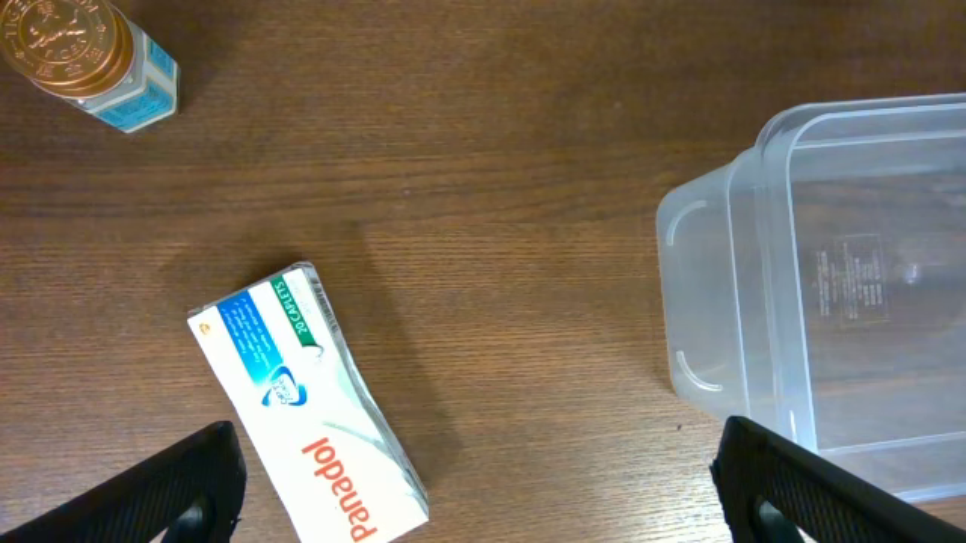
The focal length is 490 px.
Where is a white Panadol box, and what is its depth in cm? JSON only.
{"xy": [340, 469], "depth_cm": 19.5}
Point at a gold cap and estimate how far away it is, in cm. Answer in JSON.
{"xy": [68, 39], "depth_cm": 17.0}
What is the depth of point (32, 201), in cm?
21.4
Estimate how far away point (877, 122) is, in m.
0.175
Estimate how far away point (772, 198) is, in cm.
16.4
